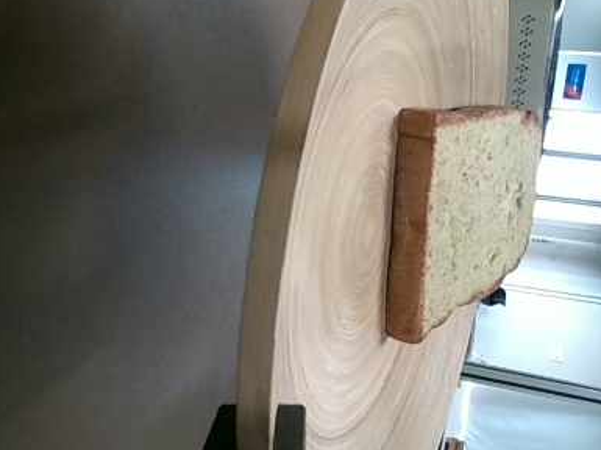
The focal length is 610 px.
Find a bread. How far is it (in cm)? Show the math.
Position in the image: (465, 166)
Edge pixels: (457, 307), (471, 106)
Apparent size = √((471 − 457)² + (307 − 106)²) = 201 px
True size ≈ 9.6 cm
Depth = focal length × true size ÷ apparent size = 610 × 9.6 ÷ 201 = 29.1 cm
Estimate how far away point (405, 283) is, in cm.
26.7
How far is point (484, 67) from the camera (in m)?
0.324
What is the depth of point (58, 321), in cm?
20.1
